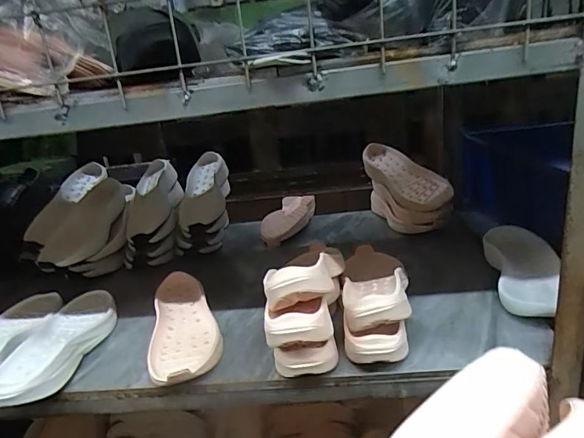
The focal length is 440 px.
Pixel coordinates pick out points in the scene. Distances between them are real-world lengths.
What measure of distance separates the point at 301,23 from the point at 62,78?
10.75 inches

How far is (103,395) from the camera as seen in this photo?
1.992 ft

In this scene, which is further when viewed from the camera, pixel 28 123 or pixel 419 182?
pixel 419 182

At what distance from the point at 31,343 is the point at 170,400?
263 mm

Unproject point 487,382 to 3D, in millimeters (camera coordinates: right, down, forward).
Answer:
(112, 94, 253)

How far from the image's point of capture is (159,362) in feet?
2.025

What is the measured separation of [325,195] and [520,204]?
3.338ft

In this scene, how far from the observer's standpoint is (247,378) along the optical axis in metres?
0.593

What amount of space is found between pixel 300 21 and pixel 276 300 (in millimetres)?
314

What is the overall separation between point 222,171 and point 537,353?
2.619 ft

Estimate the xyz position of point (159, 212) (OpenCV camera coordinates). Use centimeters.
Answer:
(-32.6, -1.5, 107.1)

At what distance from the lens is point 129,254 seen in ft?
3.139

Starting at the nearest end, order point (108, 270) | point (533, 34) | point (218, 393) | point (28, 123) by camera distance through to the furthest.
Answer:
point (533, 34) → point (28, 123) → point (218, 393) → point (108, 270)

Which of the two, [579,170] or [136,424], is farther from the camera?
[136,424]

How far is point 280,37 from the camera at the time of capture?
447 millimetres

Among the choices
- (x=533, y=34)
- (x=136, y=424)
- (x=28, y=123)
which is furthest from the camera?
(x=136, y=424)

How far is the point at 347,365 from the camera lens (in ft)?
1.923

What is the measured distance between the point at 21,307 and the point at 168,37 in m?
0.655

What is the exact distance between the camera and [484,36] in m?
0.431

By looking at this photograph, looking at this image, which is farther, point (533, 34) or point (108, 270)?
point (108, 270)

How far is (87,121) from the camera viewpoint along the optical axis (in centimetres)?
48.8

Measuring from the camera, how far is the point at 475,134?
1181 millimetres

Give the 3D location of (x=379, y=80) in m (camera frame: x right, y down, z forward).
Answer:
(0.088, -0.140, 0.445)
